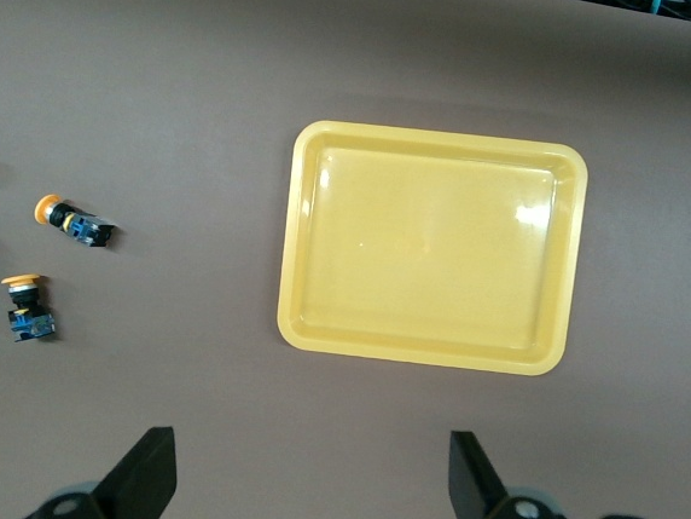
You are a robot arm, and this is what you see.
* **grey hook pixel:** no grey hook in this image
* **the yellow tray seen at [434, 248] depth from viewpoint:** 0.56 m
